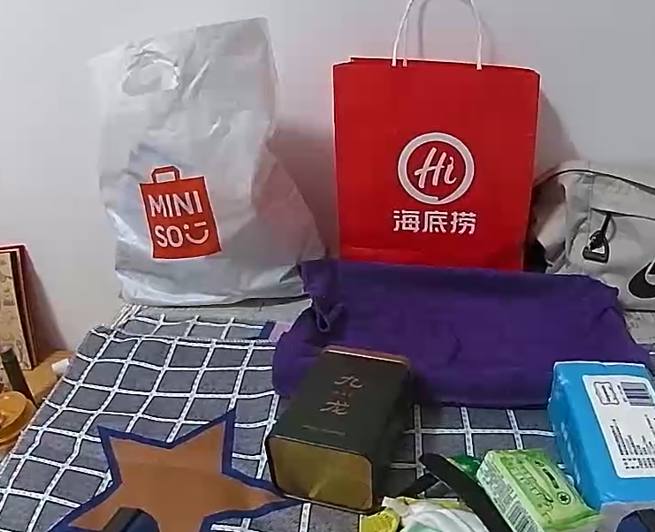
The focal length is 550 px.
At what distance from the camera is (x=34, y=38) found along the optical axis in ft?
2.274

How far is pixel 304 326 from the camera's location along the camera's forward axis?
1.738 feet

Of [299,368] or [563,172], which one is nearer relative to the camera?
[299,368]

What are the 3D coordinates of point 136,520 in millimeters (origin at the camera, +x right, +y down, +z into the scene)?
(-39, 49, 95)

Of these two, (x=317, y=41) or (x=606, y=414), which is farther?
(x=317, y=41)

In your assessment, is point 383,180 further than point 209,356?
Yes

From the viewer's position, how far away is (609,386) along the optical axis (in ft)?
1.284

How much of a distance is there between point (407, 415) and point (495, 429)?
8.0 cm

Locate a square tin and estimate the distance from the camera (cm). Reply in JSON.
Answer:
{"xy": [341, 430], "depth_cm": 35.9}

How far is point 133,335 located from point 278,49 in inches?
15.81

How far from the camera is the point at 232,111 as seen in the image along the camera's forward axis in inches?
21.04

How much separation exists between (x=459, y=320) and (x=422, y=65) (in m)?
0.286

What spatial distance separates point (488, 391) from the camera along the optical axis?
1.490 ft

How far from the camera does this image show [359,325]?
586 mm

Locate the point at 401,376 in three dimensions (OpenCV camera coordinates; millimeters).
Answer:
(58, 86, 417)

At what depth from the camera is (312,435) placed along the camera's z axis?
357mm

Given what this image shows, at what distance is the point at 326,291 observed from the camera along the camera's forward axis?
1.974ft

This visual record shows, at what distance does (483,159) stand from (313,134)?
243 millimetres
